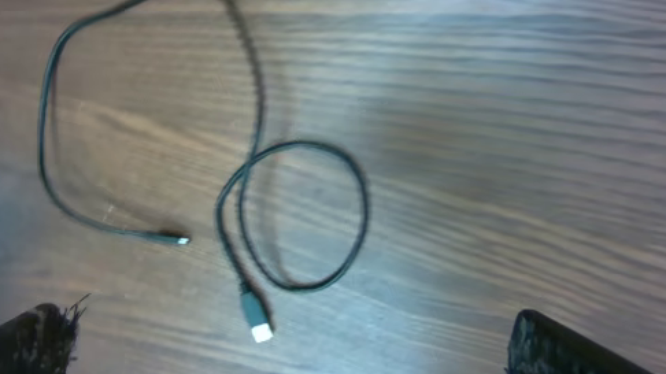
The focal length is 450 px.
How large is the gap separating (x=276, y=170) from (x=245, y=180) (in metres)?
0.03

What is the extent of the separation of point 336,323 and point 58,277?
26.2 centimetres

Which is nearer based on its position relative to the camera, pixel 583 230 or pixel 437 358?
pixel 583 230

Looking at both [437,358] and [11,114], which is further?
[11,114]

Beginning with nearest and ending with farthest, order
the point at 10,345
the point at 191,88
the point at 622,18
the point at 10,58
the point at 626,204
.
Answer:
the point at 10,345, the point at 622,18, the point at 626,204, the point at 191,88, the point at 10,58

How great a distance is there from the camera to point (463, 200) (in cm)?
29.8

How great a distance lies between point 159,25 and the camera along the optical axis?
1.023ft

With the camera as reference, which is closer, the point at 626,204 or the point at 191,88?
the point at 626,204

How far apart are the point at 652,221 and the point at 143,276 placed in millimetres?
367

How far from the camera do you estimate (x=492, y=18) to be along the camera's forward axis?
26.8 cm

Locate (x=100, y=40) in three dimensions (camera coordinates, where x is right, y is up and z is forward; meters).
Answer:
(-0.180, 0.113, 0.324)

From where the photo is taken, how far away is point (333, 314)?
340mm

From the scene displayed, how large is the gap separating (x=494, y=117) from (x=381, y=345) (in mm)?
182

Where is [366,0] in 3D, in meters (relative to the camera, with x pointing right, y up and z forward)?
(0.021, 0.118, 0.279)

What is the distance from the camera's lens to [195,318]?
37.0 cm

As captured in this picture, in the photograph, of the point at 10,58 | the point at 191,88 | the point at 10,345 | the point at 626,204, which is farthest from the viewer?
the point at 10,58

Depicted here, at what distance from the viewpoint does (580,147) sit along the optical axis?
0.28m

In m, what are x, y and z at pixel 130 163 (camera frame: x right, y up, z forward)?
(-0.163, 0.019, 0.346)

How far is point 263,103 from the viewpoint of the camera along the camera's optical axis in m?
0.31

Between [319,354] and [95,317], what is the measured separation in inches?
8.36

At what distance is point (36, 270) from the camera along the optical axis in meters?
0.40

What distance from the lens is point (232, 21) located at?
0.984 ft

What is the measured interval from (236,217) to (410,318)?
0.484 ft
